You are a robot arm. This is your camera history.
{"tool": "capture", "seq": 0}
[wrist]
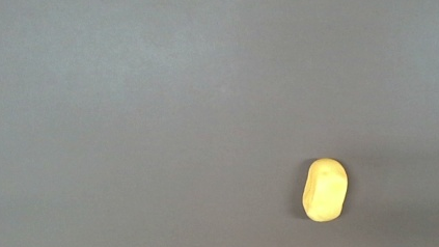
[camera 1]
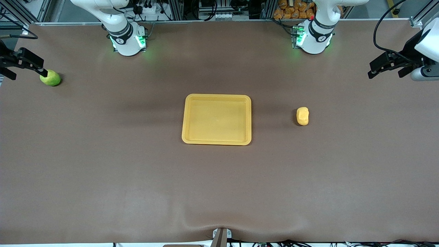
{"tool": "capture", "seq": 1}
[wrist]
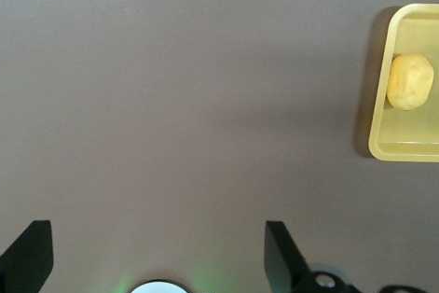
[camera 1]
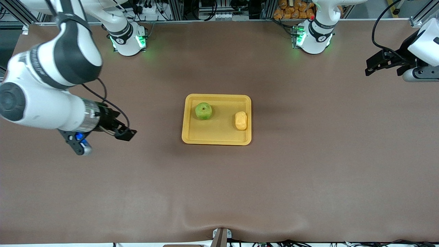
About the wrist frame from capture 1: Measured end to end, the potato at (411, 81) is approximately 89 millimetres.
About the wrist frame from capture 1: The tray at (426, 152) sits 624 millimetres from the camera.
